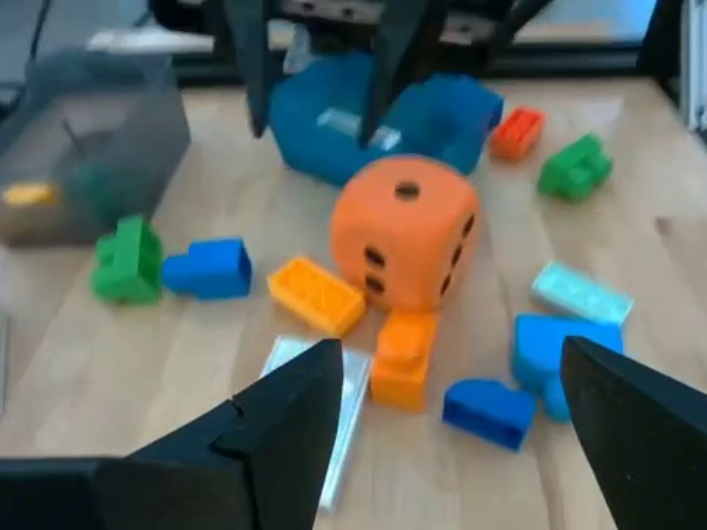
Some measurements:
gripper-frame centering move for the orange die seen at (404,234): Left 1.1 cm / down 2.3 cm.
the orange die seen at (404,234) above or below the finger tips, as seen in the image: Above.
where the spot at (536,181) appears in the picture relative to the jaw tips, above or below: Above.
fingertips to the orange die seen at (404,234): 18.2 cm.
